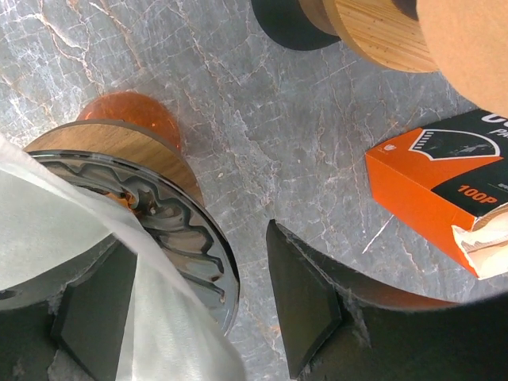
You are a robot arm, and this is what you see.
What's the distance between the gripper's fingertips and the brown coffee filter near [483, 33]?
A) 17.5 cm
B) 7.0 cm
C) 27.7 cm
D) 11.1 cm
D)
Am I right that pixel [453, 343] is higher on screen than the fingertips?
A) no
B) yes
A)
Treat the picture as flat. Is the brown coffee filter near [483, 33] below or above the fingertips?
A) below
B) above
B)
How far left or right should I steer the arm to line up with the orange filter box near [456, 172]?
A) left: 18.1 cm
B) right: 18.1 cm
B)
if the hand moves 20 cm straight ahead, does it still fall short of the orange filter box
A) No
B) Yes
A)
